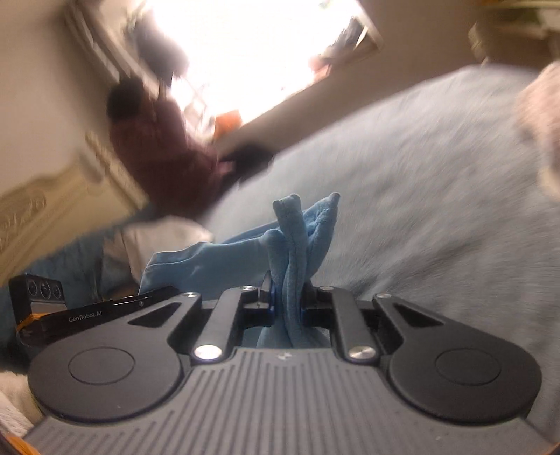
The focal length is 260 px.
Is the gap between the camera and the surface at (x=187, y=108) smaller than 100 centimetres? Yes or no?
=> No
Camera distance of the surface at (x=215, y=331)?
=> 6.6 centimetres
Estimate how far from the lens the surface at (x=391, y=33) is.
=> 119.8 centimetres
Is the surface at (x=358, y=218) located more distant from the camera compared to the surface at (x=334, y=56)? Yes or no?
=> No
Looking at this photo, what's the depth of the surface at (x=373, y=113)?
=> 78.4 centimetres
